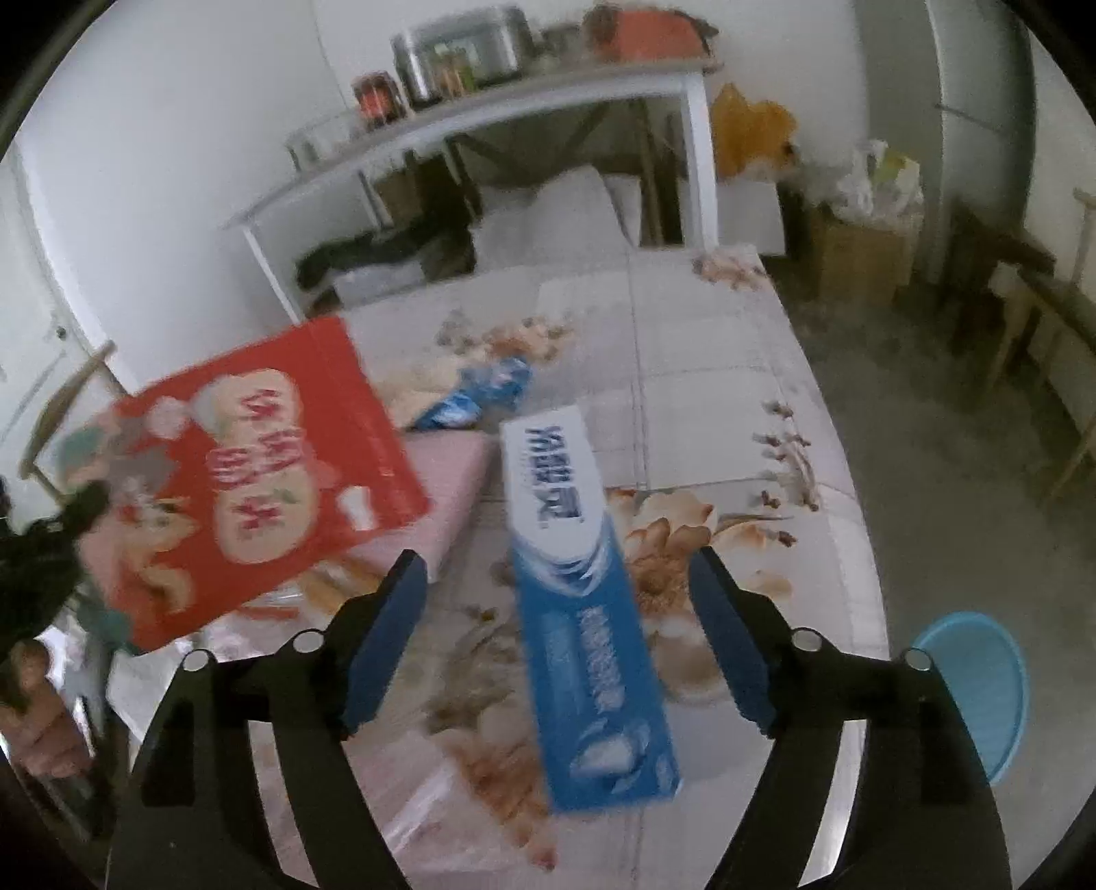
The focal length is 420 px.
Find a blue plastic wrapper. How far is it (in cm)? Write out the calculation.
Location: (500, 384)
Opposite edges: (426, 412), (532, 375)
Span in pixels = √((532 − 426)² + (412 − 375)²) = 112 px
True span ≈ 7.7 cm
Depth = focal length × true span / span in pixels = 420 × 7.7 / 112 = 28.9 cm
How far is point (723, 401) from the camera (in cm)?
25.9
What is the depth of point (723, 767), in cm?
12.4
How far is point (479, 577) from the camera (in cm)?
21.4
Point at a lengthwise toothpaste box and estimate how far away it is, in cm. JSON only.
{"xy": [603, 730], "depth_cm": 12.1}
